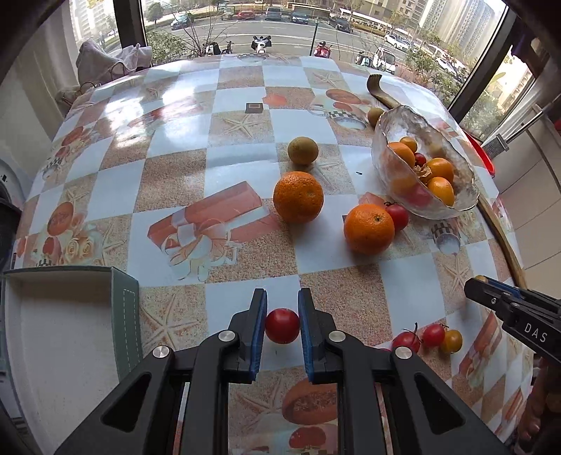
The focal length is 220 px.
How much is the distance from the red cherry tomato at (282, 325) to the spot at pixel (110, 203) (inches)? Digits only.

7.4

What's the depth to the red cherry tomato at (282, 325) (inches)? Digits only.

3.8

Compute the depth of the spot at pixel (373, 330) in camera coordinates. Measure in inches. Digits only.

5.5

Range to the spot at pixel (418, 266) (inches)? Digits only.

6.5

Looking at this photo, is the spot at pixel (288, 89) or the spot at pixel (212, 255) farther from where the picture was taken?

spot at pixel (288, 89)

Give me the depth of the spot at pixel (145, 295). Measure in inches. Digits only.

5.2

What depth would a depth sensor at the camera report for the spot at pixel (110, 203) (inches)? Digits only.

6.1

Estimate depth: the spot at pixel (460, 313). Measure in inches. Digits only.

5.9

